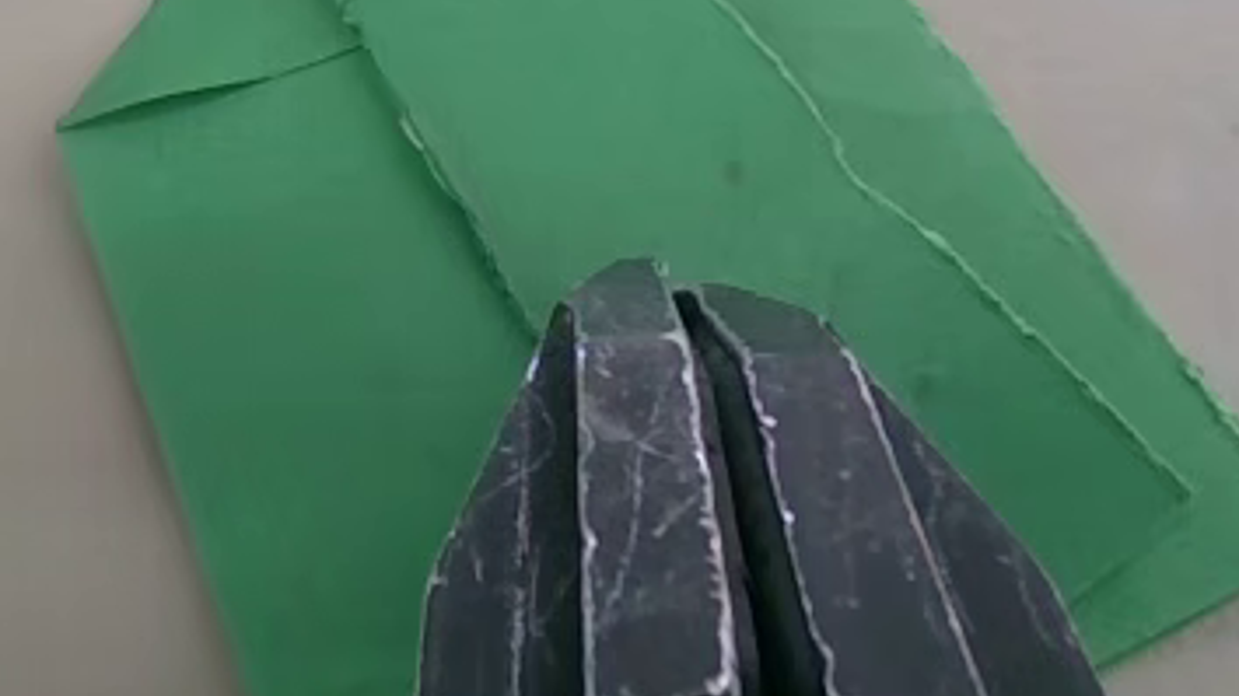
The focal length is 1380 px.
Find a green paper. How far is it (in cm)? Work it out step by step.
Position in the image: (607, 36)
Opposite edges: (202, 550), (913, 10)
Span in pixels = sqrt((913 - 202)^2 + (550 - 10)^2) = 893 px
Actual span ≈ 7.6 cm
Depth = focal length * actual span / span in pixels = 1380 * 7.6 / 893 = 11.7 cm
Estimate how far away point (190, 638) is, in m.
0.097
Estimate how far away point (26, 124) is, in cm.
12.3
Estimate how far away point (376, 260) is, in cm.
11.3
